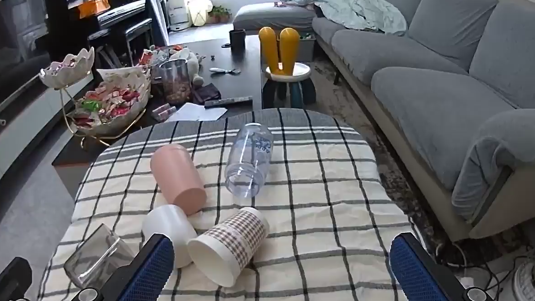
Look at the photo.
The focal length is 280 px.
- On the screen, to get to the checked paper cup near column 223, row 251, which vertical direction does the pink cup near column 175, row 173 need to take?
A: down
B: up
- A
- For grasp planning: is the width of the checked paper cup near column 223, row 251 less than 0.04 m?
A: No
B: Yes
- A
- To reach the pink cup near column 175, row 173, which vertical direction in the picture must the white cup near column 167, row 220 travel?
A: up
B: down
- A
